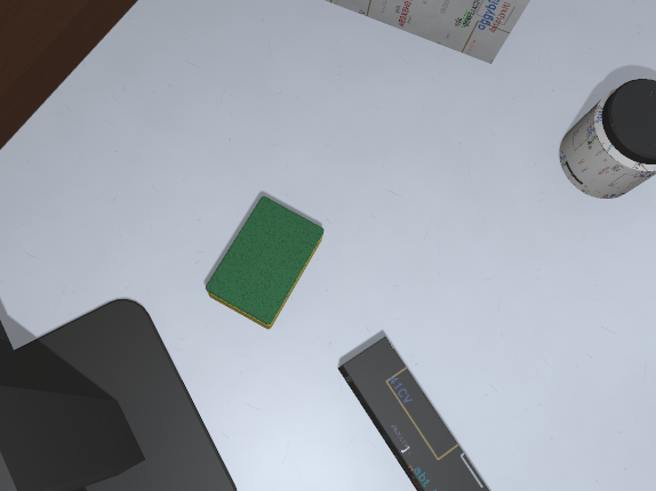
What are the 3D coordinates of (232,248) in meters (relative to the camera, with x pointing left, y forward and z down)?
(0.085, 0.551, 0.003)

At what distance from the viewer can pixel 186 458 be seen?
1.712 feet

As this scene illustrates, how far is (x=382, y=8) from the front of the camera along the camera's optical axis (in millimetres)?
648

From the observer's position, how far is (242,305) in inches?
21.17

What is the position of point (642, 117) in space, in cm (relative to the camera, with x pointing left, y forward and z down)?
(-28.1, 55.0, -11.5)

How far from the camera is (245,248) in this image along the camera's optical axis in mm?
552

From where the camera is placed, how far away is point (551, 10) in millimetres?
693

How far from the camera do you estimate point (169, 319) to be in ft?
1.84

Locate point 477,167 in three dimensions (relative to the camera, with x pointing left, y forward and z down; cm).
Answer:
(-15.3, 63.1, -8.0)

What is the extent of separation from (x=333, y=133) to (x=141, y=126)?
19.1 centimetres

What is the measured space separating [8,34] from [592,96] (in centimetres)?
139.6

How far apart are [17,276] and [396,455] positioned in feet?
1.23

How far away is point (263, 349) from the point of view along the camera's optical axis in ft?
1.84

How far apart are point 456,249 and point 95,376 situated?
352 mm

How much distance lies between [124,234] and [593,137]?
446mm

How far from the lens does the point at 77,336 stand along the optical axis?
541 mm

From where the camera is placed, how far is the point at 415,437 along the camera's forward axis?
517 millimetres

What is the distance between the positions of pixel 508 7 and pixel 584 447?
0.41 metres
